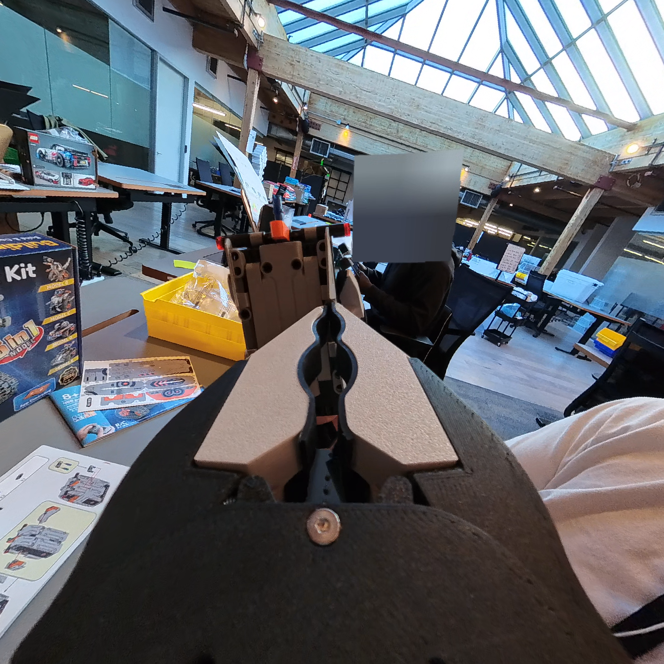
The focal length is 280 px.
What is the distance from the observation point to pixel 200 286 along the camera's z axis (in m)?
0.670

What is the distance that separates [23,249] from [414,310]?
1.059 meters

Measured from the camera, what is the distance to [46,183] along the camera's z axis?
157.5cm

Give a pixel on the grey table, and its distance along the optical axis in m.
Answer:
[107, 342], 0.560 m

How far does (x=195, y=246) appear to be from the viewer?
3792 millimetres

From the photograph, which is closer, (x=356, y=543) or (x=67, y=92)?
(x=356, y=543)

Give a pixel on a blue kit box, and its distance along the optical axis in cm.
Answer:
(36, 316), 35.6 cm

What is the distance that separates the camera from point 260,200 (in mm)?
1443

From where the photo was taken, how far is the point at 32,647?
1.61 inches

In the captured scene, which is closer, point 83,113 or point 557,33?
point 83,113

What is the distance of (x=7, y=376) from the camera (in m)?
0.349

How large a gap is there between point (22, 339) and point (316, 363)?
17.84 inches

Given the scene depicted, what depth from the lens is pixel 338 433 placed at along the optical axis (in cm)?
23.5

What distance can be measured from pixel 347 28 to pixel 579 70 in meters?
4.086

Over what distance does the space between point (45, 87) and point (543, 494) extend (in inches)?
233.08

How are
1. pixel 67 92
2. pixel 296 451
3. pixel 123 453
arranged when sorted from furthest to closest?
pixel 67 92 > pixel 123 453 > pixel 296 451

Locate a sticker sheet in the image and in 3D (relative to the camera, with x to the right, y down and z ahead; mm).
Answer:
(137,381), at (-343, 87, 491)

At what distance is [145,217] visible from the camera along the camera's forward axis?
164.25 inches

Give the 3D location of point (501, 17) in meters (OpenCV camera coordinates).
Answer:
(2.994, -5.546, 4.917)

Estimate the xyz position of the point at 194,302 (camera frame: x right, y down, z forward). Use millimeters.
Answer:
(-317, -68, 643)
